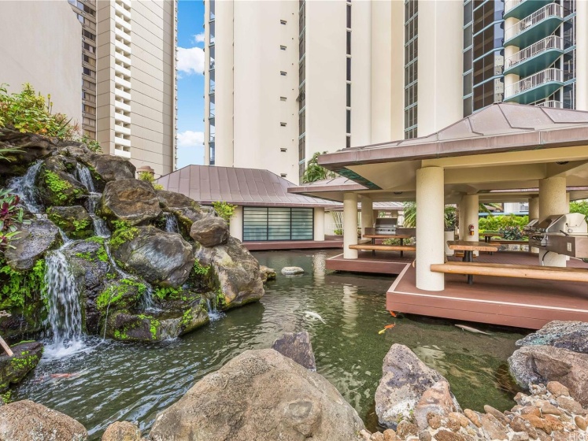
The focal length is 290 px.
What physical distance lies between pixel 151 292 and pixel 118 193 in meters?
2.37

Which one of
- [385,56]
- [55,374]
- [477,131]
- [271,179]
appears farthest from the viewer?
[385,56]

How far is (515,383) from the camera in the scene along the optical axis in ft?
11.1

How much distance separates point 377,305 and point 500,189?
7.36 meters

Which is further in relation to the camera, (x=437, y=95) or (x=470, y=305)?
(x=437, y=95)

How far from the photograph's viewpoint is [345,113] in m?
28.8

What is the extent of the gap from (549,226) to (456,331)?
327 centimetres

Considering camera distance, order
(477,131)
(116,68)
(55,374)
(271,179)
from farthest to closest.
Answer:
(116,68) → (271,179) → (477,131) → (55,374)

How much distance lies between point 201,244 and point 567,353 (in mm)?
6709

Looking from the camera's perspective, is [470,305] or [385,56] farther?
[385,56]

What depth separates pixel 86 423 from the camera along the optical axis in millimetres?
2993

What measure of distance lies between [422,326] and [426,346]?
84 cm

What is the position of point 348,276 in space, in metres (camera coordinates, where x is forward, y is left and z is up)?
(10.19, -1.93, -1.97)

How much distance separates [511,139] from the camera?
4.19m

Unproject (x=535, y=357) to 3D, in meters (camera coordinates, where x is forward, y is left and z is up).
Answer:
(3.38, -2.91, -1.65)

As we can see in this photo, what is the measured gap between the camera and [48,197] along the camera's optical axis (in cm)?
644

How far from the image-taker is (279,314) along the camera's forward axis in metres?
6.27

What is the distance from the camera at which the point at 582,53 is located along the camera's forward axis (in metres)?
14.6

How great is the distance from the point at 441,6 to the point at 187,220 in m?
27.3

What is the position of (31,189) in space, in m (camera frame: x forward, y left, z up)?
(6.42, 5.63, 0.67)

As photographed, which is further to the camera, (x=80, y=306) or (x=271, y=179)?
(x=271, y=179)

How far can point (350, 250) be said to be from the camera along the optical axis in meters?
10.9

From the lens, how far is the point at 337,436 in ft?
8.03
